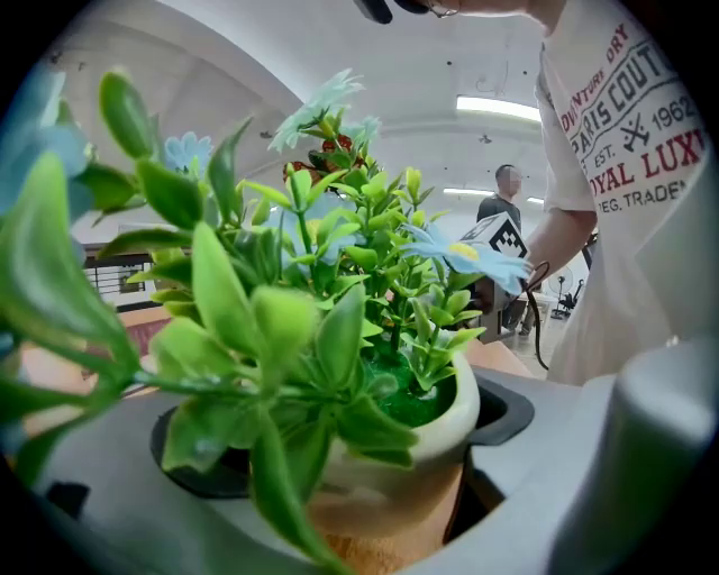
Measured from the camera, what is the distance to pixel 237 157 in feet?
9.209

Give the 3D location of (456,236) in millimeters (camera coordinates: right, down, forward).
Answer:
(2920, -1522, 4382)

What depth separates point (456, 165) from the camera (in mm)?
2981

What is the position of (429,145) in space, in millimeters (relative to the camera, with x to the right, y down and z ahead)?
(1444, -2811, 2579)

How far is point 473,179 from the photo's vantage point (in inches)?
127.78

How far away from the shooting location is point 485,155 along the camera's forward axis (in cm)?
244.1

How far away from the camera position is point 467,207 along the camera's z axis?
13.191 feet

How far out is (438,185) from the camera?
3.848m

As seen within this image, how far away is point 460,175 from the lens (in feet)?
10.747

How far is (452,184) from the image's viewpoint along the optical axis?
3662 mm

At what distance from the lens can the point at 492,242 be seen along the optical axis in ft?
0.524
